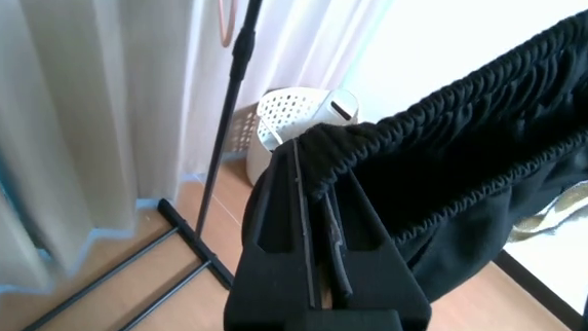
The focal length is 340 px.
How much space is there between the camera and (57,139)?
759 mm

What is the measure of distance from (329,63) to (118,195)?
0.97 m

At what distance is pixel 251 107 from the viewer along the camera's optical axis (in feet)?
4.07

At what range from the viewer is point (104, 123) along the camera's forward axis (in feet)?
2.50

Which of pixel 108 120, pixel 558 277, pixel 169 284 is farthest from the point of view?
pixel 558 277

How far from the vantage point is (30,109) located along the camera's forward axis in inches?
25.46

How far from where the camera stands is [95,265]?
3.463ft

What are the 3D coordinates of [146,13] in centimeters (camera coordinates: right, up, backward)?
(-31.0, 31.7, -68.9)

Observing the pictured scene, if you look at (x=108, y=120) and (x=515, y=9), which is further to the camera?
(x=515, y=9)

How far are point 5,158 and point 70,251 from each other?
0.46 metres

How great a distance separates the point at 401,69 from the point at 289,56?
59.8 cm

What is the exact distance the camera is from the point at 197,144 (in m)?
1.21

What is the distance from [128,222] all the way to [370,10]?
1.19 meters

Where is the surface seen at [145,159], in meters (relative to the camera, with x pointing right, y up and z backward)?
(-0.472, 0.018, -1.044)

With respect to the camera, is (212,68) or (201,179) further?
(201,179)

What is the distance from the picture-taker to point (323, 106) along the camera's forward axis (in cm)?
141.7

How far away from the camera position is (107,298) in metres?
1.01

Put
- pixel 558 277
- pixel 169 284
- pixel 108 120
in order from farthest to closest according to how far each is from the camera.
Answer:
pixel 558 277 → pixel 169 284 → pixel 108 120

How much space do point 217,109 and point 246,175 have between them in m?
0.40

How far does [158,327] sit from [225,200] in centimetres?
50.0

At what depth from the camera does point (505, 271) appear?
5.173ft

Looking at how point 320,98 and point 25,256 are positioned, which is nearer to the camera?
point 25,256

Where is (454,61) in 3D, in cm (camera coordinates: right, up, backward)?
(63.2, 41.3, -135.1)
